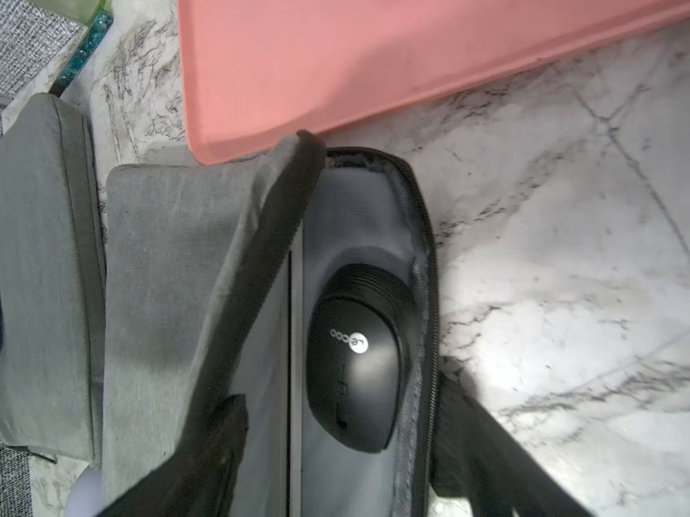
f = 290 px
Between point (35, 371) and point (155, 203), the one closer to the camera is point (155, 203).
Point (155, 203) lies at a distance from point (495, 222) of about 21.8 centimetres.
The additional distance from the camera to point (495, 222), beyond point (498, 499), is 6.9 centimetres.
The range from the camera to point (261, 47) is 21.2 centimetres.
